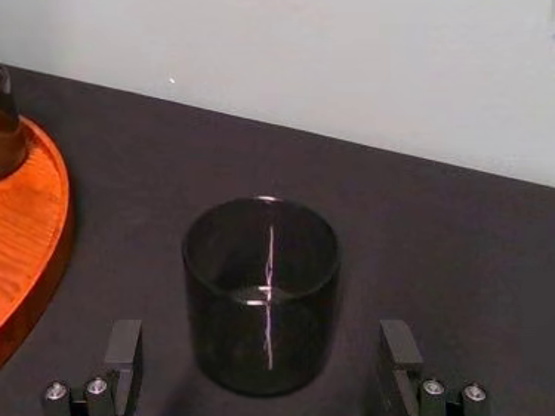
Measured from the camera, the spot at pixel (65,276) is 31 cm away.
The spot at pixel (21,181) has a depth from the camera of 37 cm.
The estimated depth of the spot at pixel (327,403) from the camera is 26 cm.
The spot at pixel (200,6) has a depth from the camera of 42 cm.
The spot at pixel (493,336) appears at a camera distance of 29 cm.
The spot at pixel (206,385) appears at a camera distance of 26 cm.
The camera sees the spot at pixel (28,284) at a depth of 28 cm.
